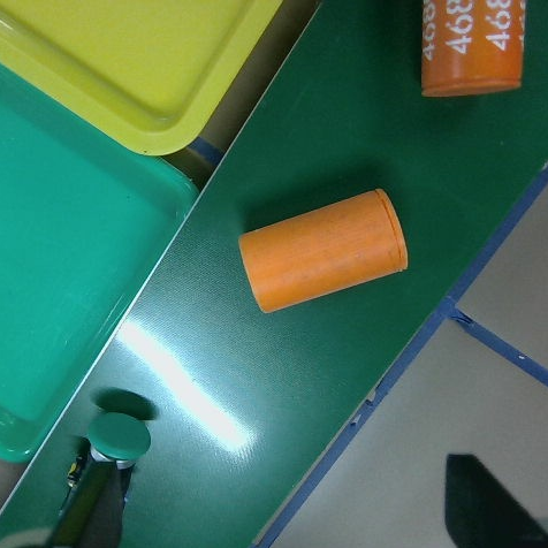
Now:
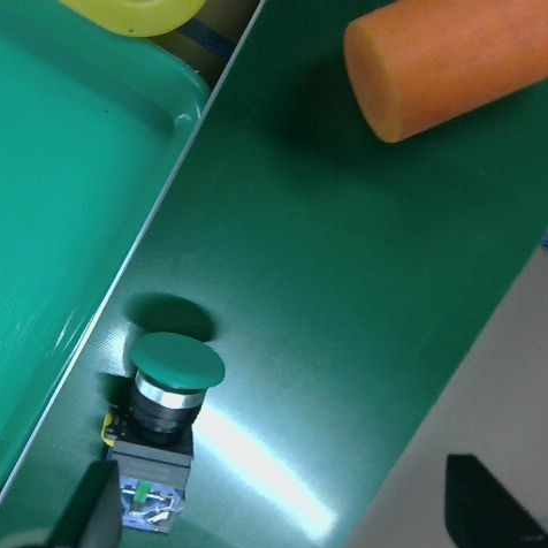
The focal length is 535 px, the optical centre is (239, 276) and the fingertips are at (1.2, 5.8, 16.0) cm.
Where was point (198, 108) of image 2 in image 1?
[189, 207]
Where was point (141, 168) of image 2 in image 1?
[148, 240]
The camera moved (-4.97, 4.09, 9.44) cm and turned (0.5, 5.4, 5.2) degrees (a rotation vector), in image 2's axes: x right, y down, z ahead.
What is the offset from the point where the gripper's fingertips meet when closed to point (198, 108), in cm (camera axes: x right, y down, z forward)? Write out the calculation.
In image 1: (189, 207)
Lens distortion: small
Corrected for the turn = (189, 207) rotated by (-0.5, -5.4, -5.2) degrees = (132, 218)
Parallax in y = 218 - 108 = 110 px
Pixels from centre = 218 - 276 = -58 px
Depth = (focal length × move down - pixels from centre × move ahead) / parallax = (535 × 4.09 - (-58) × 9.44) / 110 = (2188.15 - (-547.52)) / 110 = 2735.67 / 110 = 24.9 cm
Right of the camera = (x - centre x) × depth / focal length = (198 - 239) × 24.9 / 535 = -1.9 cm
Down from the camera = (y - centre y) × depth / focal length = (108 - 276) × 24.9 / 535 = -7.8 cm
From the fingertips = (right, down, depth) - fingertips = (-1.9, -7.8, 24.9) - (1.2, 5.8, 16.0) = (-3.1, -13.6, 8.9) cm
Between the fingers? no
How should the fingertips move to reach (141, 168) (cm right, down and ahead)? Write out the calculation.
In image 1: (148, 240)
Lens distortion: small
Corrected for the turn = (148, 240) rotated by (-0.5, -5.4, -5.2) degrees = (92, 255)
Parallax in y = 255 - 168 = 87 px
Pixels from centre = 255 - 276 = -21 px
Depth = (focal length × move down - pixels from centre × move ahead) / parallax = (535 × 4.09 - (-21) × 9.44) / 87 = (2188.15 - (-198.24)) / 87 = 2386.39 / 87 = 27.4 cm
Right of the camera = (x - centre x) × depth / focal length = (141 - 239) × 27.4 / 535 = -5.0 cm
Down from the camera = (y - centre y) × depth / focal length = (168 - 276) × 27.4 / 535 = -5.5 cm
From the fingertips = (right, down, depth) - fingertips = (-5.0, -5.5, 27.4) - (1.2, 5.8, 16.0) = (-6.2, -11.3, 11.4) cm
Between the fingers? no
